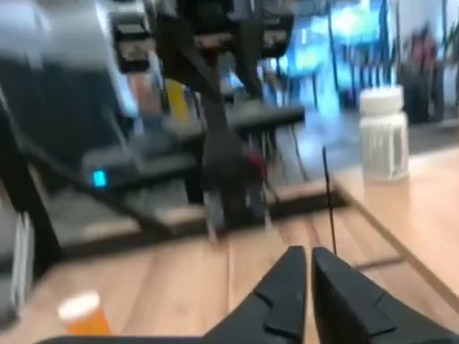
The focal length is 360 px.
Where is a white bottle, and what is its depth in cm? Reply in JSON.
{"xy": [384, 121], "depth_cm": 37.1}
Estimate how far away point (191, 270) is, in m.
0.581
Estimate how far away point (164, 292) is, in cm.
53.2
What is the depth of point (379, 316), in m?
0.064
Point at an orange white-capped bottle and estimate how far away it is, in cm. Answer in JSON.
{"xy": [82, 314], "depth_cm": 39.8}
